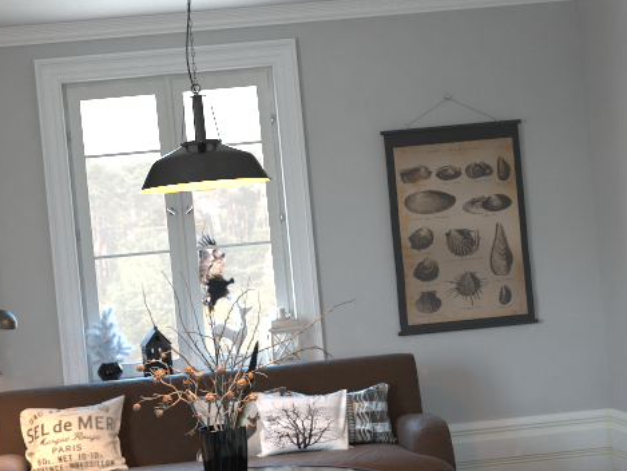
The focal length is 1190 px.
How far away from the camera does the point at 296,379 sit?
234 inches

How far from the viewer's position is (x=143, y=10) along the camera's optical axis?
626cm

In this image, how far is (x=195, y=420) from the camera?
583 centimetres

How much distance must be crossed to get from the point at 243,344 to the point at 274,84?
1.44 meters

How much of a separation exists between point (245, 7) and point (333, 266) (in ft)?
4.92

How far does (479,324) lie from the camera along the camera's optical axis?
21.9 ft

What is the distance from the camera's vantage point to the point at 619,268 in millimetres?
6546

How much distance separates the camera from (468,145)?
6.69 metres

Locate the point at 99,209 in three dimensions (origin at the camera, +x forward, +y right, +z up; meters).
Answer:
(6.47, -1.18, 0.14)

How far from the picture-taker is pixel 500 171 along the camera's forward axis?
6717 millimetres

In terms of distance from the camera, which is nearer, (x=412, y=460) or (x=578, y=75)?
(x=412, y=460)

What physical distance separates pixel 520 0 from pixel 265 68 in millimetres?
1472

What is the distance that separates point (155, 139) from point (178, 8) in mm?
725

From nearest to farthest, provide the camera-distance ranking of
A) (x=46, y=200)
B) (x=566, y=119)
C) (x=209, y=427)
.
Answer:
(x=209, y=427) → (x=46, y=200) → (x=566, y=119)

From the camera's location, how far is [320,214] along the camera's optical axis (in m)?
6.60

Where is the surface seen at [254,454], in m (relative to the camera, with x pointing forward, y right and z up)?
(5.67, -0.28, -1.05)

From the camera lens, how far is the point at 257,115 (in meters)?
6.62

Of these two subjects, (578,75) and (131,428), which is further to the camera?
(578,75)

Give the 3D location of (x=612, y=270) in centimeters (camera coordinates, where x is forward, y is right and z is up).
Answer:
(664, 162, -20)

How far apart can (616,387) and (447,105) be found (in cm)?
182

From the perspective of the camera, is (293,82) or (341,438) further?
(293,82)

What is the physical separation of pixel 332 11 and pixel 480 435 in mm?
2490

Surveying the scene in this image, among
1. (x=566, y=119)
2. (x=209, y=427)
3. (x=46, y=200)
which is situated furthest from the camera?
(x=566, y=119)
